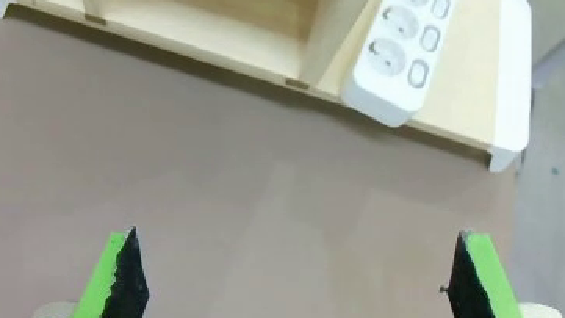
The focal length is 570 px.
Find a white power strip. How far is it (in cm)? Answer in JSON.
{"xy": [387, 86], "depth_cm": 48.3}
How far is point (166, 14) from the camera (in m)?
0.50
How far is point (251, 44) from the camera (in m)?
0.50
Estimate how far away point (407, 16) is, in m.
0.53
